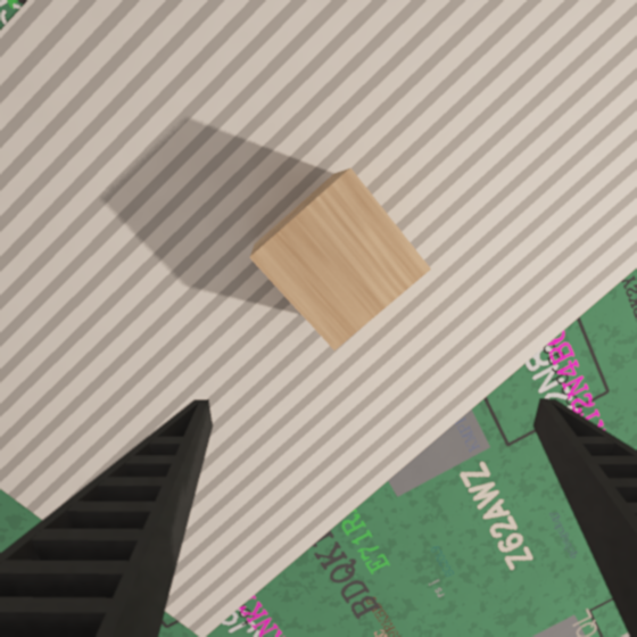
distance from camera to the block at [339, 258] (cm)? 19.0 centimeters.
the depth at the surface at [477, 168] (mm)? Looks like 236 millimeters.
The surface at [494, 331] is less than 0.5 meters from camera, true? yes
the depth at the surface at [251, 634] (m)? I'd say 0.291 meters.
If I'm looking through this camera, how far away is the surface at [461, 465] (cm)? Estimated at 27.6 centimeters.
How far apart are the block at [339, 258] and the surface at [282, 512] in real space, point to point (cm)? Roughly 15.6 centimeters.
